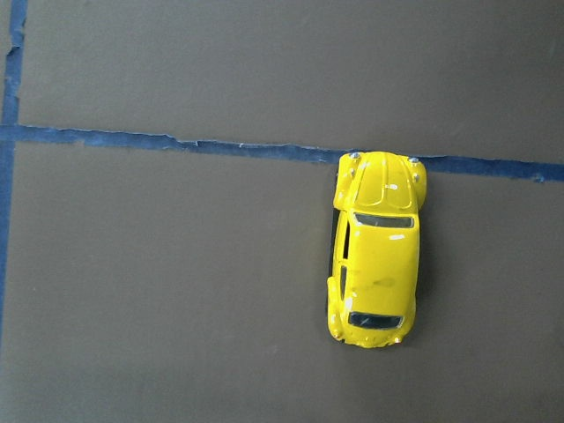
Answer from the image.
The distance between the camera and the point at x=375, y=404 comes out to 9.4 inches.
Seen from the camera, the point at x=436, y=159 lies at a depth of 9.3 inches.
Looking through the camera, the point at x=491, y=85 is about 9.3 inches away.
